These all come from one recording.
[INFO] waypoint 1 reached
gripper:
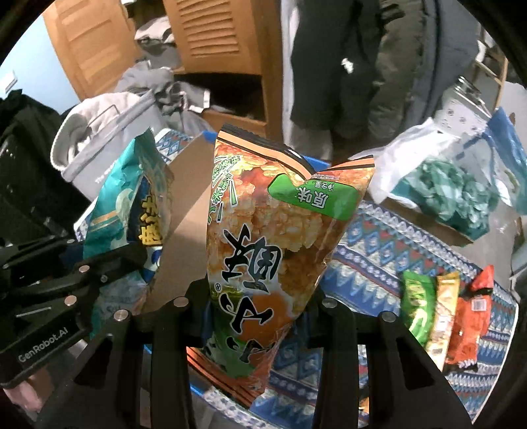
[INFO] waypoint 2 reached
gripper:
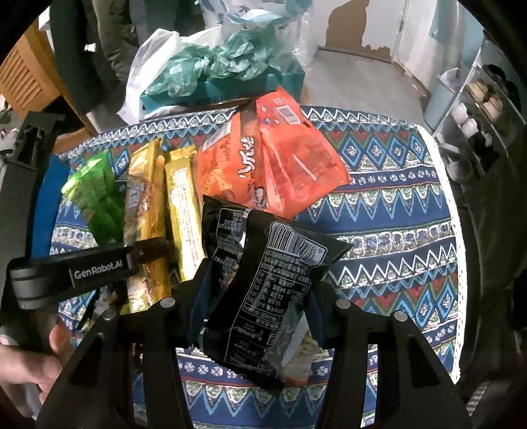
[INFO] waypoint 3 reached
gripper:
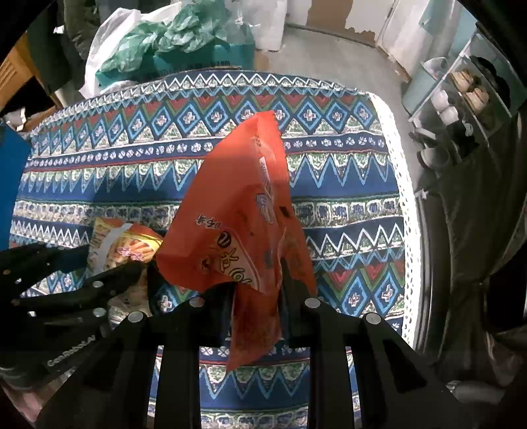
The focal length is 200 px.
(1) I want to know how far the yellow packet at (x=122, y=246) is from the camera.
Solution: 12.9 centimeters
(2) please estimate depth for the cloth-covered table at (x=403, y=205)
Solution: 17.2 centimeters
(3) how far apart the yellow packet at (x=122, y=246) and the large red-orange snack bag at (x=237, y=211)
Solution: 10.6 centimeters
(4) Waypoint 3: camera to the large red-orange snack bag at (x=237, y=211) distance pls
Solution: 8.7 centimeters
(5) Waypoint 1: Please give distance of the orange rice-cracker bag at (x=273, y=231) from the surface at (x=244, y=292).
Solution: 2.7 centimeters
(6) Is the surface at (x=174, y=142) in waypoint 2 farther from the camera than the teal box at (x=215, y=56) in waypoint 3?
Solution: no
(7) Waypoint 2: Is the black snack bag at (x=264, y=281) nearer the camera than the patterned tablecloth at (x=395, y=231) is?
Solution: yes
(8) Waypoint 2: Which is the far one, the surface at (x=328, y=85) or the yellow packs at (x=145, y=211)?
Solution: the surface at (x=328, y=85)
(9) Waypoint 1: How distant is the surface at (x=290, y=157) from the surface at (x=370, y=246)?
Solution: 26.5 centimeters
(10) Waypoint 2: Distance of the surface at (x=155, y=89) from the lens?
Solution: 30.8 centimeters
